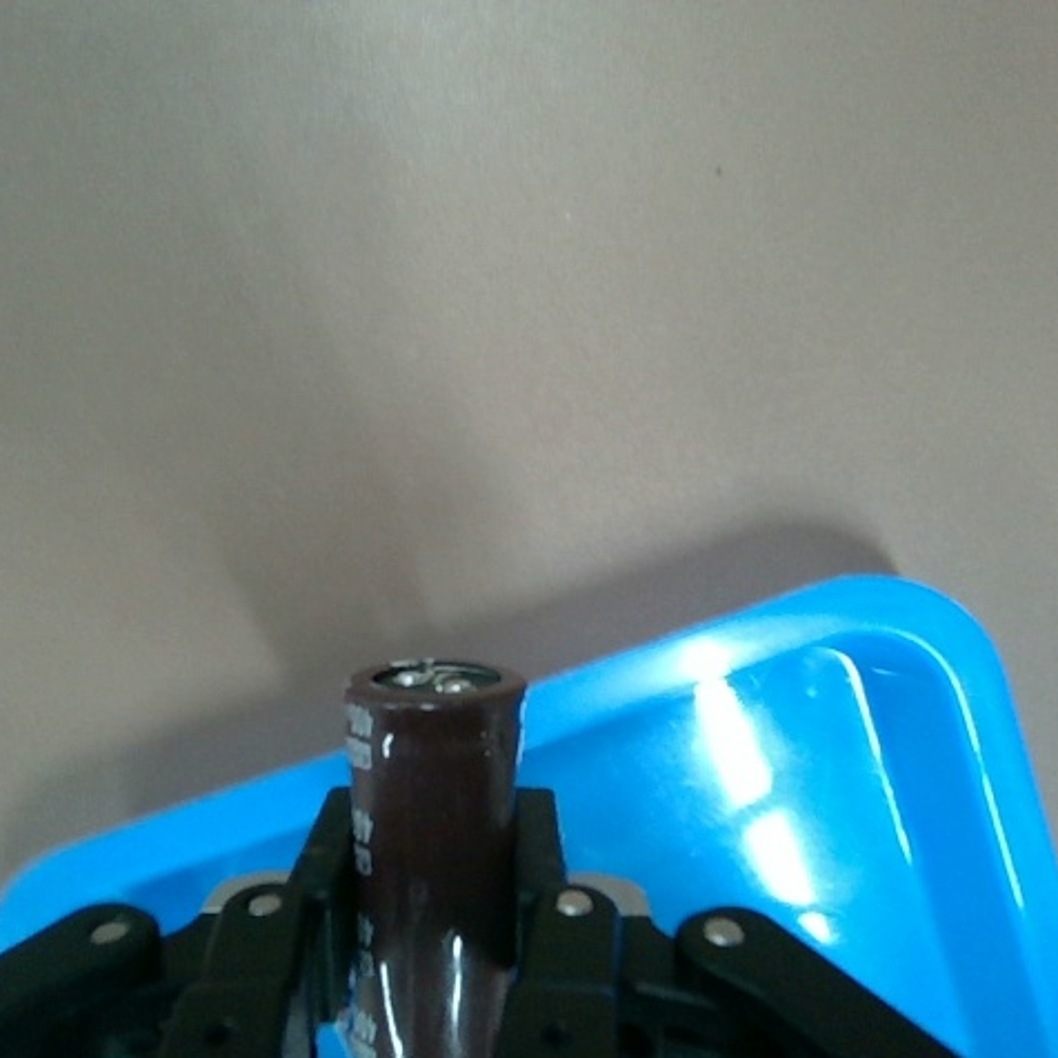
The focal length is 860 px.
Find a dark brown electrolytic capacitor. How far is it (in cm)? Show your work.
Location: (434, 723)
Edges: (356, 863), (512, 863)
Span in pixels = 512 - 356 = 156 px
Actual span ~ 2.5 cm
Depth = focal length * actual span / span in pixels = 860 * 2.5 / 156 = 13.8 cm
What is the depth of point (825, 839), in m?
0.24
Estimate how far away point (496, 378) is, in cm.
22.3
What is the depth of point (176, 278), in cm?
21.8
